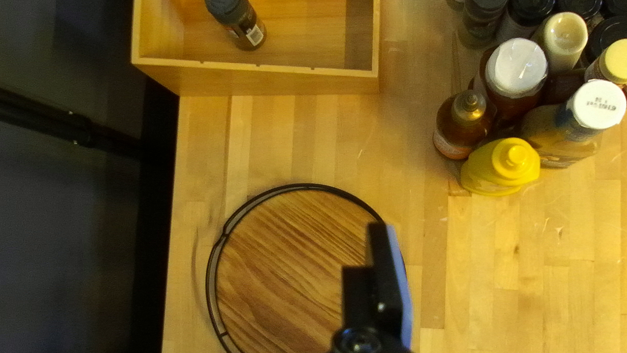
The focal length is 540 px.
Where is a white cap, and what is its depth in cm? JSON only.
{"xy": [515, 71], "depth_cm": 51.1}
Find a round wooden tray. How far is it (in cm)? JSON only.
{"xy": [293, 237], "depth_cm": 65.4}
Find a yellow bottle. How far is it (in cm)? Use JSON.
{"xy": [501, 166], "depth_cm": 51.7}
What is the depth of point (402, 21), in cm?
68.3
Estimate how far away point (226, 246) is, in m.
0.67
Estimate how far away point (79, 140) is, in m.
0.76
